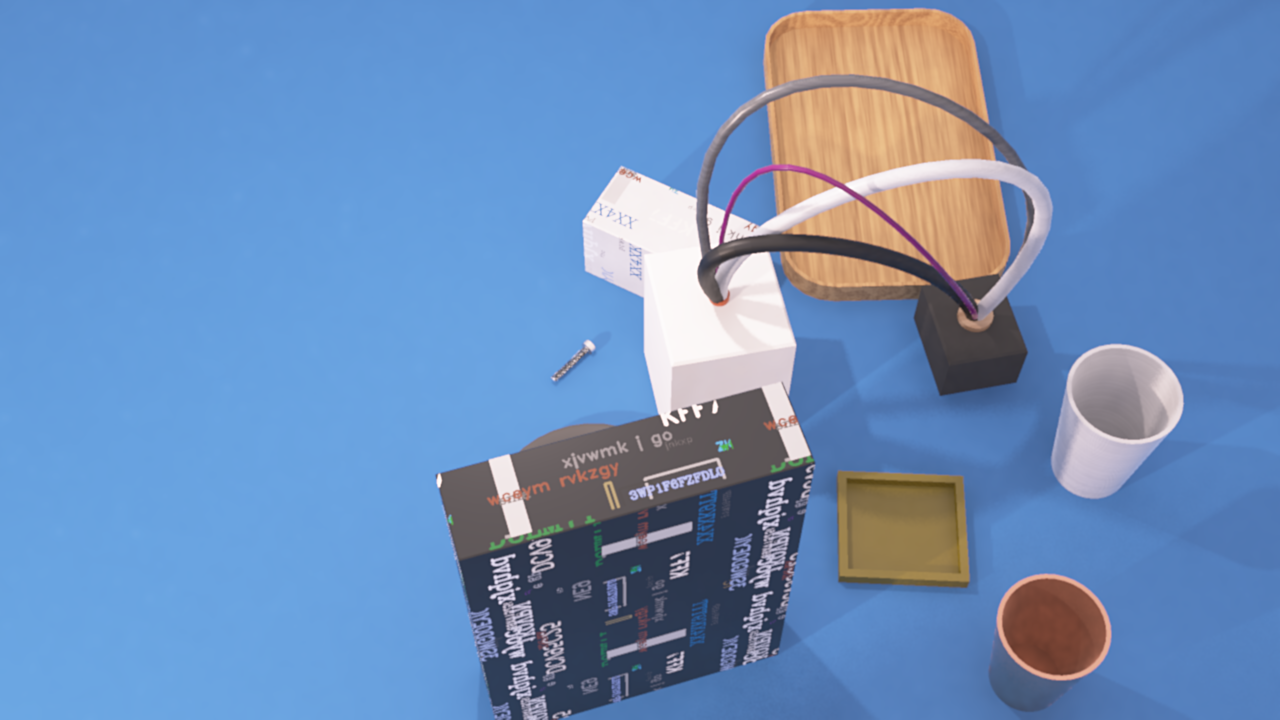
**If you stretched a string from the cup at (x=1046, y=641) straight to the bolt at (x=574, y=360), how long would it be? [centimetres] Digits only.**
42.4

**How far from the tray at (x=902, y=529) is the box at (x=631, y=553)? [centimetres] Digits only.**
34.6

**The cup at (x=1046, y=641) is how far from the camera? [centimetres] Digits only.**
117.9

